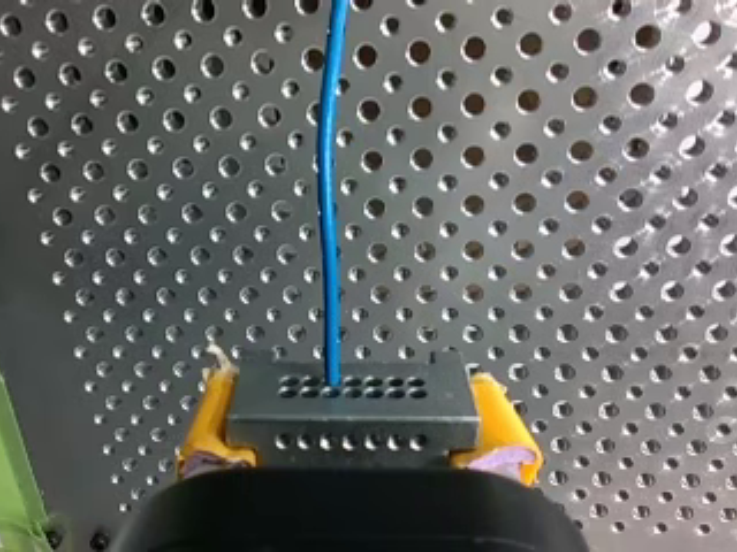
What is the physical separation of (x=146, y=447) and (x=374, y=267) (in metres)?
0.164

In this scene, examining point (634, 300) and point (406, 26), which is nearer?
point (406, 26)

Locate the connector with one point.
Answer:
(353, 399)

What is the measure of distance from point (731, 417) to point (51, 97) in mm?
322

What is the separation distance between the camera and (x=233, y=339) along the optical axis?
32.3 centimetres

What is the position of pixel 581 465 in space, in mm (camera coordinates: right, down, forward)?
(102, 91, 333)

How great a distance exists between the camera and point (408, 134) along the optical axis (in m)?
0.274

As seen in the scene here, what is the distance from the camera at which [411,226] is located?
0.952 ft

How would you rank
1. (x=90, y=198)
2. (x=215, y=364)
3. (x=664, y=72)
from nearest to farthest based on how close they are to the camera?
(x=664, y=72) < (x=90, y=198) < (x=215, y=364)

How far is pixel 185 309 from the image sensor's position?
31.9 centimetres

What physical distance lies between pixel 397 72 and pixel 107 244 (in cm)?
15.0

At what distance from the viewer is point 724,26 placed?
0.814 feet

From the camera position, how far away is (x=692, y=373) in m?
0.305

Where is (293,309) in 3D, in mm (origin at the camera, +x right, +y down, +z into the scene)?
(-34, 15, 313)

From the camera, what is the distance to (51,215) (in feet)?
1.004

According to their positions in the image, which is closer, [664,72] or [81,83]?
[664,72]

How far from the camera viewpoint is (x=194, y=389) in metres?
0.338

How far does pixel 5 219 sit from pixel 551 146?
0.238 metres
